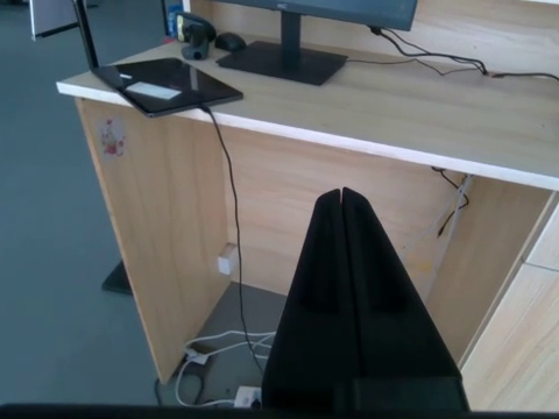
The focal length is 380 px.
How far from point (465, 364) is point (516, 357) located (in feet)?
0.313

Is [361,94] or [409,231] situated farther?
[409,231]

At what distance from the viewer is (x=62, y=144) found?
2.316 meters

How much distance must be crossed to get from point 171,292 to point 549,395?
3.157ft

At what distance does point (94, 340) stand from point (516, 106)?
1456 millimetres

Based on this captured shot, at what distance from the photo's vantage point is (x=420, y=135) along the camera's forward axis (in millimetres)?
560

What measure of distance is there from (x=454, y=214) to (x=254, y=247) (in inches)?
27.69

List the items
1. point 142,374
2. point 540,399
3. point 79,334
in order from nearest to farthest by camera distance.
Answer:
point 540,399
point 142,374
point 79,334

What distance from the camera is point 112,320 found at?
4.805ft

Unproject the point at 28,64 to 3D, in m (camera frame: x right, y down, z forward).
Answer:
(-1.815, -1.060, 3.056)

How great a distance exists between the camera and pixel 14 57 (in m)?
3.140

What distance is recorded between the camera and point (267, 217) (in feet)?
4.329

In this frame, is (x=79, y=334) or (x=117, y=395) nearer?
(x=117, y=395)

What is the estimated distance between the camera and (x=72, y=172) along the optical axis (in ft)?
6.993

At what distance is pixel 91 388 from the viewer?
50.55 inches

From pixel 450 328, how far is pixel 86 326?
48.94 inches

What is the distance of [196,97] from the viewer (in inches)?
24.58

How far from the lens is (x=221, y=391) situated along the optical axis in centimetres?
123.9

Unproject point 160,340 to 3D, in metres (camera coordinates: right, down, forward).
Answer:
(-0.344, 0.390, 1.172)

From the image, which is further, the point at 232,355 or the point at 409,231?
the point at 232,355

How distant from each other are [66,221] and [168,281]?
994mm

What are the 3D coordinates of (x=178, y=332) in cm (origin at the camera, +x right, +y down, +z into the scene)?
(-31.4, 39.8, 126.8)

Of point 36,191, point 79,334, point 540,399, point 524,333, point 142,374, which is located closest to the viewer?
point 524,333
